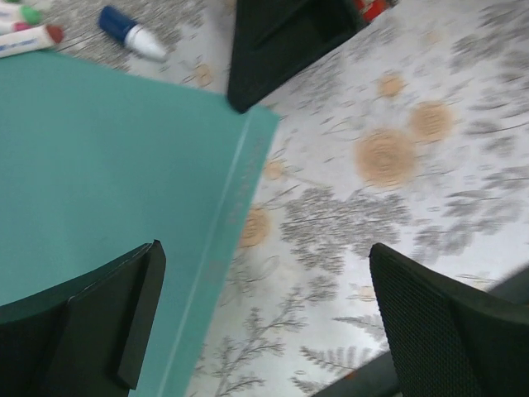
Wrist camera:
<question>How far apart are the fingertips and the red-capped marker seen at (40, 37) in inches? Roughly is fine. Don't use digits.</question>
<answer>Nine inches</answer>
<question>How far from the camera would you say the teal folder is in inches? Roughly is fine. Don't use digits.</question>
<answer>Nine inches</answer>
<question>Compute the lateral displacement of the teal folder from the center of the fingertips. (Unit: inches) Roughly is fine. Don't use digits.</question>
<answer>Five inches left</answer>
